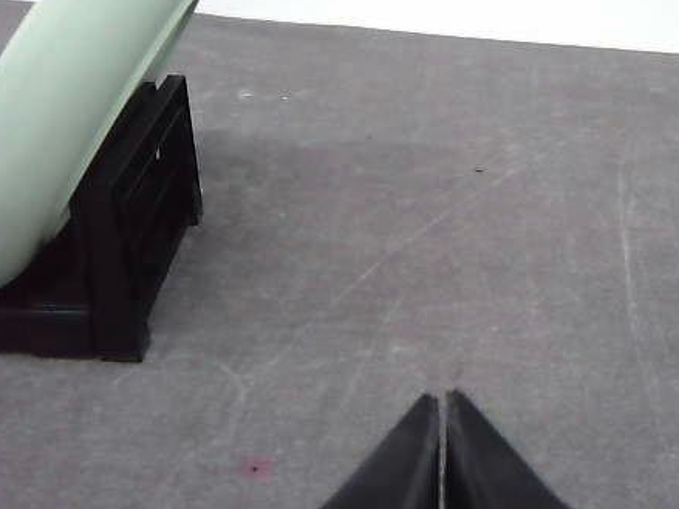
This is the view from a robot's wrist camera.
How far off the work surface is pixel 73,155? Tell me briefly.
Measured up from the work surface, pixel 73,155 is at 9.9cm.
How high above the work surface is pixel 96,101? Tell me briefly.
Pixel 96,101 is 11.6cm above the work surface.
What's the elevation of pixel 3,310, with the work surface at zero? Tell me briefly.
Measured up from the work surface, pixel 3,310 is at 2.2cm.
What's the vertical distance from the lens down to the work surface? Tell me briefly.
The camera is 20.7cm above the work surface.
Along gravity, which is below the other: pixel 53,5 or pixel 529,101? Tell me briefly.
Of pixel 53,5 and pixel 529,101, pixel 529,101 is lower.
